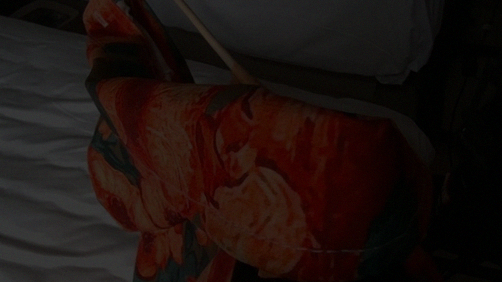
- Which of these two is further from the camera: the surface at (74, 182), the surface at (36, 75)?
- The surface at (36, 75).
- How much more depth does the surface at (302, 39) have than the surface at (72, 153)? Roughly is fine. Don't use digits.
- Fifty-eight centimetres.
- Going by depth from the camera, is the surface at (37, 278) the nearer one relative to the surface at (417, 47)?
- Yes.
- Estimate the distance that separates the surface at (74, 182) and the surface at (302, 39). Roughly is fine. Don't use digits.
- Eighty-one centimetres.
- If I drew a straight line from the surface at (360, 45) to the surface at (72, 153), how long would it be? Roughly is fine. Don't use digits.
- Eighty-two centimetres.
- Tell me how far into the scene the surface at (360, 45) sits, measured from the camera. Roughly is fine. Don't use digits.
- One hundred sixteen centimetres.
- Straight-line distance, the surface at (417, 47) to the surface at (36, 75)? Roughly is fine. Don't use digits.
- Eighty-nine centimetres.
